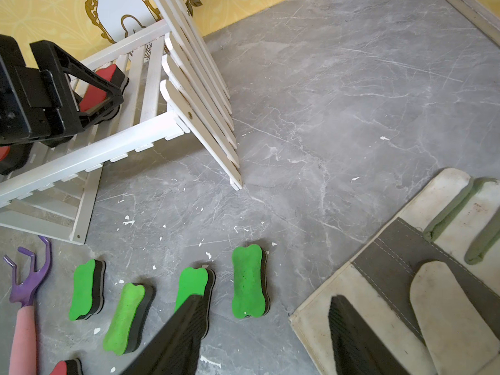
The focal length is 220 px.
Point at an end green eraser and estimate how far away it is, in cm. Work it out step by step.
Position in the image: (88, 277)
Edges: (73, 288), (102, 292)
Span in pixels = sqrt((102 - 73)^2 + (292 - 288)^2) = 29 px
Physical span ≈ 4.1 cm
Distance = focal length * physical span / span in pixels = 220 * 4.1 / 29 = 31.1 cm
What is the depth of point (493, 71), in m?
0.29
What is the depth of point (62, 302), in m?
0.33
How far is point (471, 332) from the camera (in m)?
0.19
